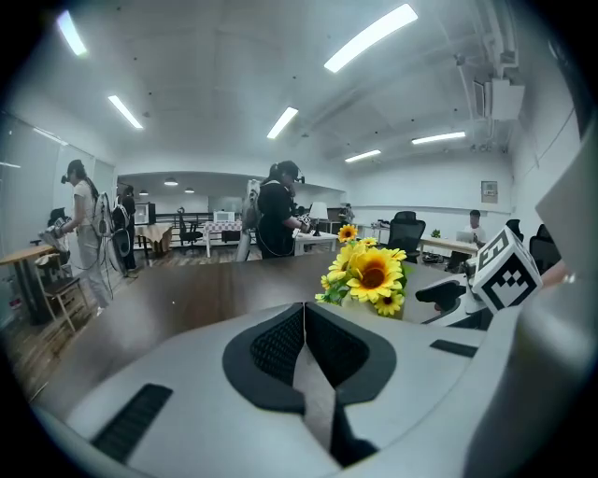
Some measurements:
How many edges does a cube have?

12 edges

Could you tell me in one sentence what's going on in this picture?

A fisheye view over a gripper shows a bunch of artificial-looking sunflowers on a dark table, with several people working in a bright office-like room behind it.

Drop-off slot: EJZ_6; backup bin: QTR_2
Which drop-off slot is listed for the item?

EJZ_6

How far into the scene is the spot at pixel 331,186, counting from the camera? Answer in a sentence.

The camera is 5.12 m from the spot at pixel 331,186.

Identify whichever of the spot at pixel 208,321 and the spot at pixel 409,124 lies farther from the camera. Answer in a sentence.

It's the spot at pixel 409,124.

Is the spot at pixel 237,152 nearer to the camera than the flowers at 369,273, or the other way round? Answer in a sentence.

The flowers at 369,273 is nearer.

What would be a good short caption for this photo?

Sunflowers before a gripper in a busy workroom

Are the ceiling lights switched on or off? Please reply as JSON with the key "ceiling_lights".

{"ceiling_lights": "on"}

